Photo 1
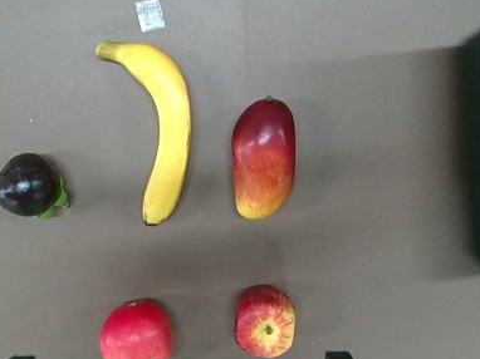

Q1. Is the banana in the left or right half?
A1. Left.

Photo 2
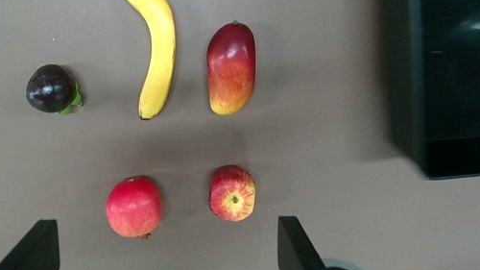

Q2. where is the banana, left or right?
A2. Left.

